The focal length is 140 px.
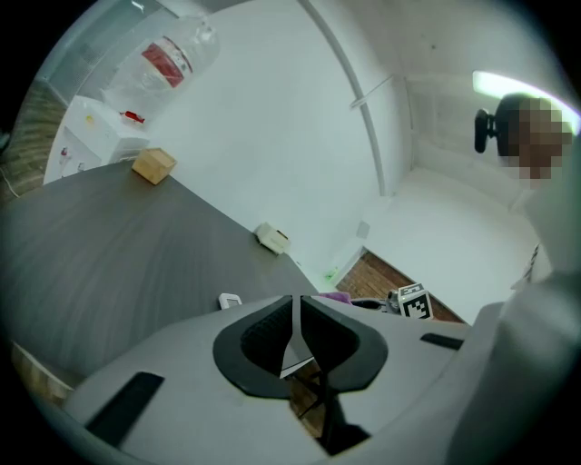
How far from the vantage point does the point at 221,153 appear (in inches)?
23.74

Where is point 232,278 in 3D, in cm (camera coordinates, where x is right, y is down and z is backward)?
(-17.0, 13.6, -35.6)

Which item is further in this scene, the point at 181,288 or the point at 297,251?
the point at 297,251

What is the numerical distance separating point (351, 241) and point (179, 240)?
1.836 m

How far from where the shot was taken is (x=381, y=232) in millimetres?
1631

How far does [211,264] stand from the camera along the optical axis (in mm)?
329

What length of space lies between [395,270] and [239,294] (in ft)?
6.196

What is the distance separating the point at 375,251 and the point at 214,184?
1.821 meters

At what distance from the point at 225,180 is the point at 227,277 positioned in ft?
1.844

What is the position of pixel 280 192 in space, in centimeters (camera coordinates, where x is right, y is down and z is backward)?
(-8.2, -25.8, -89.5)

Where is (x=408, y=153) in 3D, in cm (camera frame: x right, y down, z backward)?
(167.3, -110.7, -147.0)

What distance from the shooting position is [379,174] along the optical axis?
1.384m

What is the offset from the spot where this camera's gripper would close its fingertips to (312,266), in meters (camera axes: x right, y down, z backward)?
(0.218, 0.365, -1.429)

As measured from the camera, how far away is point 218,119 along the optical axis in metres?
0.509

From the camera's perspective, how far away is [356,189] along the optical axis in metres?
1.296

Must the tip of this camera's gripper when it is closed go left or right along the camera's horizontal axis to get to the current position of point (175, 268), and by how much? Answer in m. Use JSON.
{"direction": "left", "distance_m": 0.245}

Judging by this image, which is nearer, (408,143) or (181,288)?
(181,288)

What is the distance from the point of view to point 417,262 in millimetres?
1262

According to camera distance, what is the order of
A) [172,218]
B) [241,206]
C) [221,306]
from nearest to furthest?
1. [221,306]
2. [172,218]
3. [241,206]

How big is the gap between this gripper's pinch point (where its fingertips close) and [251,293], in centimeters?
30.9

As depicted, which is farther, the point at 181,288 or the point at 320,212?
the point at 320,212

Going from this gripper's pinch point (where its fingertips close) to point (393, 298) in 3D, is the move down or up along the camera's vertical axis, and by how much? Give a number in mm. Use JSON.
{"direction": "down", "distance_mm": 104}

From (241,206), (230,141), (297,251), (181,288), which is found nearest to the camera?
(181,288)

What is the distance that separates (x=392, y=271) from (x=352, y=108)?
71.96 inches

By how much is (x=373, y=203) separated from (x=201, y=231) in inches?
72.91

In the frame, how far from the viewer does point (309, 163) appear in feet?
2.926

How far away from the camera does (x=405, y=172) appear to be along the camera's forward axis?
1627 mm
